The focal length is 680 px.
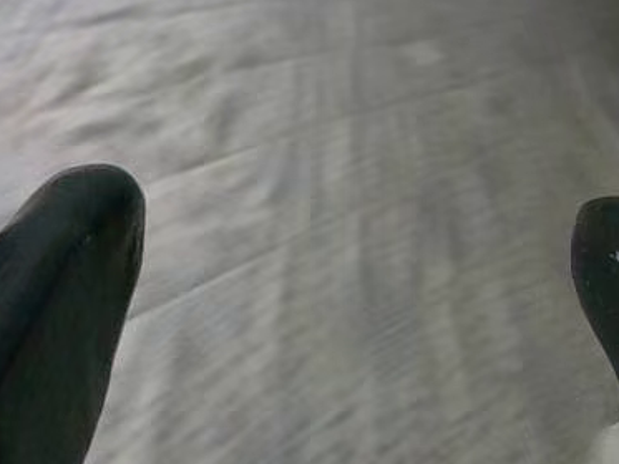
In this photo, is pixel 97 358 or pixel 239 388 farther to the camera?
pixel 239 388

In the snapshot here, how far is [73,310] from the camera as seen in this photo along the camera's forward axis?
0.07 m

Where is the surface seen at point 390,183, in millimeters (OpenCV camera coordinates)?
(76, -45, 624)

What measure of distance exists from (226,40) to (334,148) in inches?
6.40

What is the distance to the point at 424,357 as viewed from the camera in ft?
1.65

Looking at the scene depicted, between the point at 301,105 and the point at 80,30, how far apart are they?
211mm

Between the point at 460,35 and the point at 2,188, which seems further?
the point at 460,35

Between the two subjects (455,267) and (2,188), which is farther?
(455,267)

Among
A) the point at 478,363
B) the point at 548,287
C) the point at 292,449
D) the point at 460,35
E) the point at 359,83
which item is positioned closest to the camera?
the point at 292,449

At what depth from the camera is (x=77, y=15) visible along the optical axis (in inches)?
23.63

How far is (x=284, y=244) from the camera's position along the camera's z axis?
0.52m

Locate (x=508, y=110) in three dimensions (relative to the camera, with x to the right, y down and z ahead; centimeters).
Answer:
(24.4, -14.9, 81.5)

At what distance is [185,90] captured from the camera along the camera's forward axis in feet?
1.94

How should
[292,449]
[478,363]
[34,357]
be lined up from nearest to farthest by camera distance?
[34,357], [292,449], [478,363]

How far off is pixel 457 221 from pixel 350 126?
0.448 feet

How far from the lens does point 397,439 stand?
450 mm

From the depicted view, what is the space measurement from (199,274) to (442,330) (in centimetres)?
19.2

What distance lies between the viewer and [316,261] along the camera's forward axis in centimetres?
52.2

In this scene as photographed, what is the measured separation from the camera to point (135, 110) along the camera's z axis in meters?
0.55

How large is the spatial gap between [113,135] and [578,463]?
0.42 m

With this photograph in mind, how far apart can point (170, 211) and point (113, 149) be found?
69mm

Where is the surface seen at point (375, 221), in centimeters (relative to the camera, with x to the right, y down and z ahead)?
(5.7, -0.9, 58.1)

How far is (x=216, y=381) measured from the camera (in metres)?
0.42
